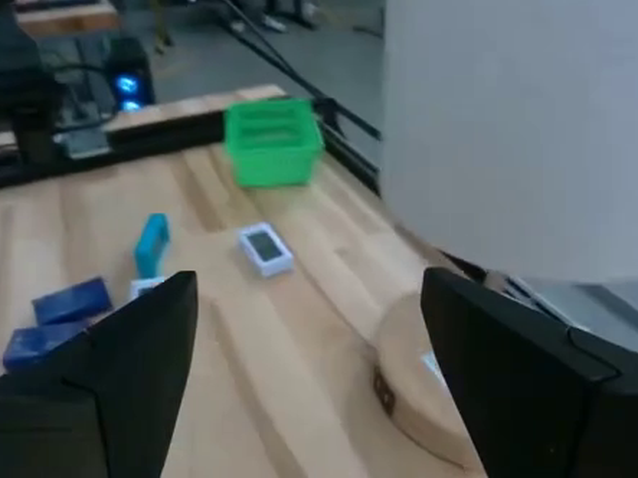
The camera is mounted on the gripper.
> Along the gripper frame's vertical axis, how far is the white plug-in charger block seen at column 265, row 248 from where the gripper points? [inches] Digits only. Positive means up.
-5.3
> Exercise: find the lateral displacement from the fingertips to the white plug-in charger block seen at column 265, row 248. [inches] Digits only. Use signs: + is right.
-0.8
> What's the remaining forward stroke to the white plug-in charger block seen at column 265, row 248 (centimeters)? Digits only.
33.0
